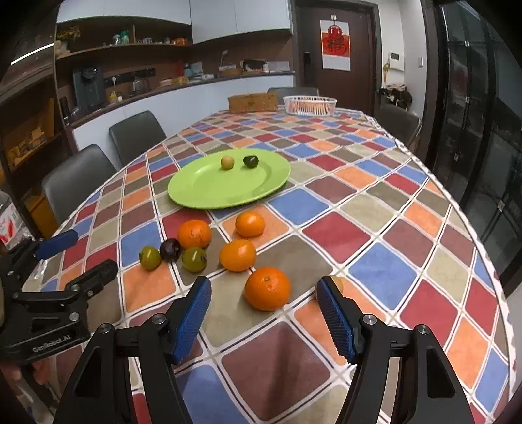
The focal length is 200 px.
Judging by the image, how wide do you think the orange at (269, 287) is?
~3.9 centimetres
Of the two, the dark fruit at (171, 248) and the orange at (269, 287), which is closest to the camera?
the orange
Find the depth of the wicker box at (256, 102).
~89.7 centimetres
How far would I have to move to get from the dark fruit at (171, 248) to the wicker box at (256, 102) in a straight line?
~95.0 centimetres
